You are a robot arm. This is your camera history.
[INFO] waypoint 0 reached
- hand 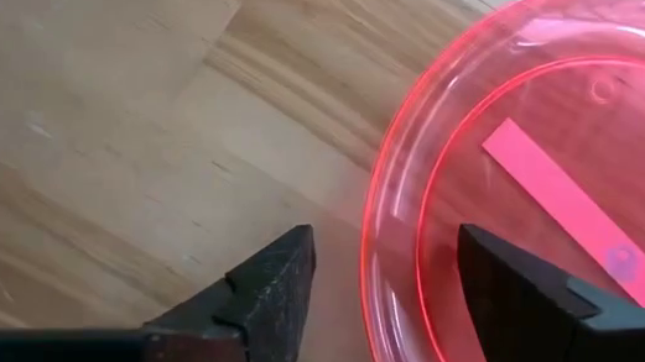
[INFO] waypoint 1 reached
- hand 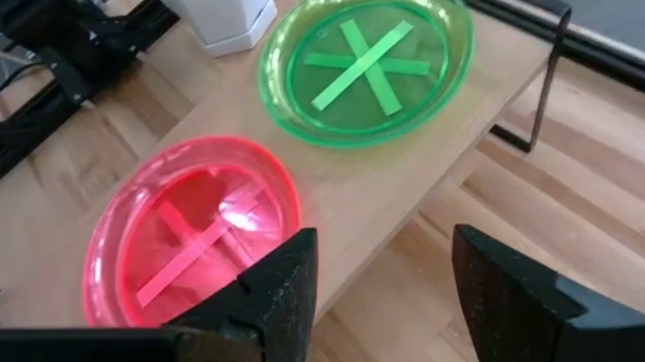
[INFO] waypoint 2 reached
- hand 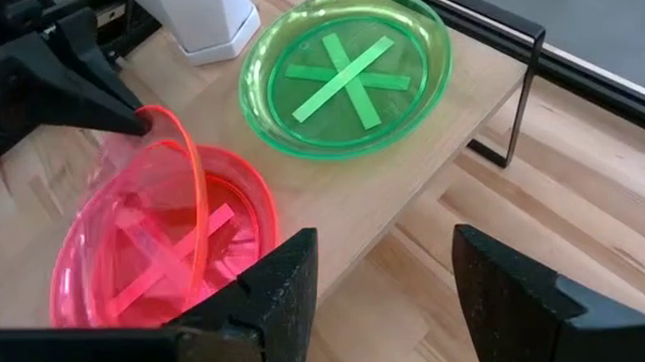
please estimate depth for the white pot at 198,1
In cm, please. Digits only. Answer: 48.4
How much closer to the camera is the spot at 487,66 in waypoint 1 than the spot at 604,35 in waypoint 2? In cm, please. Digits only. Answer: 114.1
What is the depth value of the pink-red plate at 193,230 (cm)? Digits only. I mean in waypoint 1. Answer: 28.5
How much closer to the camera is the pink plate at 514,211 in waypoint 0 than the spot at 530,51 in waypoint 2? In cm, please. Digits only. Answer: 13.7
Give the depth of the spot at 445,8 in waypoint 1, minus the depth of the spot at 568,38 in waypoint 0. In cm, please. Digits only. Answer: 17.4
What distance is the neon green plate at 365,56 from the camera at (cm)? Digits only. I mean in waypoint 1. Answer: 30.0
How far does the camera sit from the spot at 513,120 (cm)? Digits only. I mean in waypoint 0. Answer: 11.3
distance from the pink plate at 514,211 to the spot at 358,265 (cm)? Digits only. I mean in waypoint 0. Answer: 4.8
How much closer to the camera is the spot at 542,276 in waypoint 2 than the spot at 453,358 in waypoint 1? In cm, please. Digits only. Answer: 25.8
